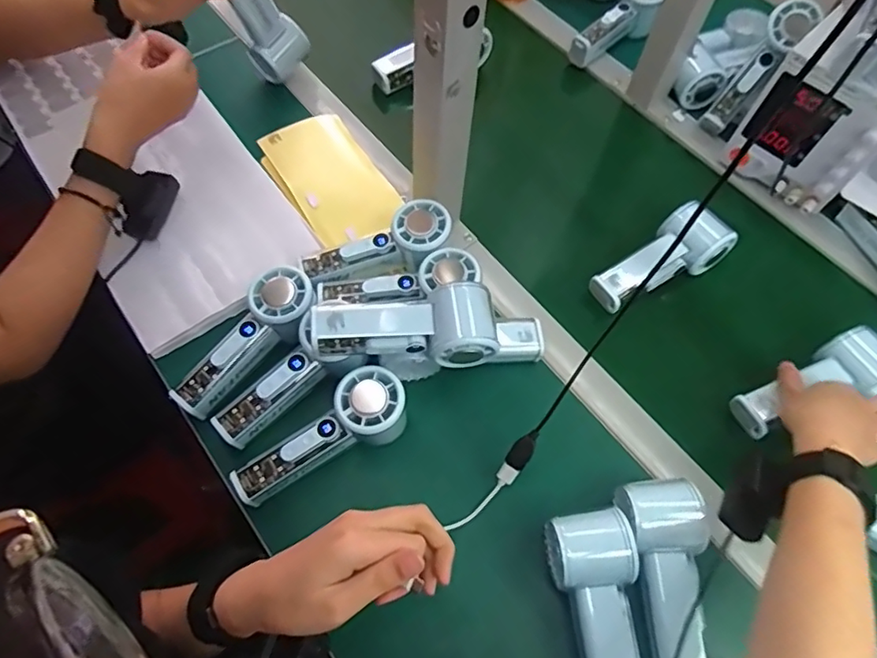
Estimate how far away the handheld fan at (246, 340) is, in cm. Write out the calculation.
Opposite edges: (305, 272), (194, 417)
Real size ≈ 16.2 cm
Apparent size = √((305 − 194)² + (417 − 272)²) = 183 px
Focal length ≈ 550 px
Depth = focal length × real size / apparent size = 550 × 16.2 / 183 = 48.7 cm
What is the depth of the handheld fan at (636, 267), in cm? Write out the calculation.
Opposite edges: (605, 311), (719, 218)
Real size ≈ 15.2 cm
Apparent size = √((719 − 605)² + (311 − 218)²) = 147 px
Depth = focal length × real size / apparent size = 550 × 15.2 / 147 = 56.9 cm
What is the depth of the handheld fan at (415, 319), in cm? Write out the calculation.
Opposite edges: (312, 348), (493, 318)
Real size ≈ 15.3 cm
Apparent size = √((493 − 312)² + (348 − 318)²) = 183 px
Depth = focal length × real size / apparent size = 550 × 15.3 / 183 = 46.0 cm
